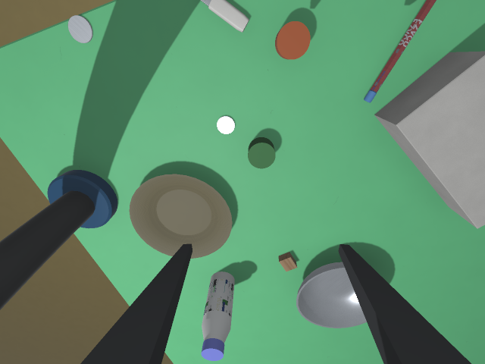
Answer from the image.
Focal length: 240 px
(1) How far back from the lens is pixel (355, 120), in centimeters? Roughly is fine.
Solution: I'd say 29 centimeters.
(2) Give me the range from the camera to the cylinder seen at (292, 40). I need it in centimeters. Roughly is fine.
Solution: Maybe 23 centimeters.
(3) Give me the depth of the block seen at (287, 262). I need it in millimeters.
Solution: 383 millimeters, roughly.
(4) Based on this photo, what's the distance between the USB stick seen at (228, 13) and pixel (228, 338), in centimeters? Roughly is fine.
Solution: Roughly 57 centimeters in a straight line.
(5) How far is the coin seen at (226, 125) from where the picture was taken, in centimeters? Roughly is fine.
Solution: The camera is 30 centimeters from the coin seen at (226, 125).
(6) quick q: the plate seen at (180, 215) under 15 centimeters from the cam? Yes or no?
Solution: No
